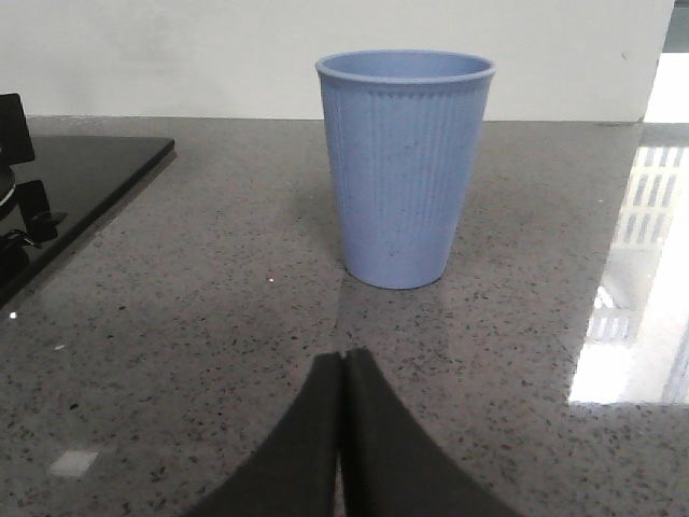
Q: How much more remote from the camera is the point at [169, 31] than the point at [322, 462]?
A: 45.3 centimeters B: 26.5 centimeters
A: A
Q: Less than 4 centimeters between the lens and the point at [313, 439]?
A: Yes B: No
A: B
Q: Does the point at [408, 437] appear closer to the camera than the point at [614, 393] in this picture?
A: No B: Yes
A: B
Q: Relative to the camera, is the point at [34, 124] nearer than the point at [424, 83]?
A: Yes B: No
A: B
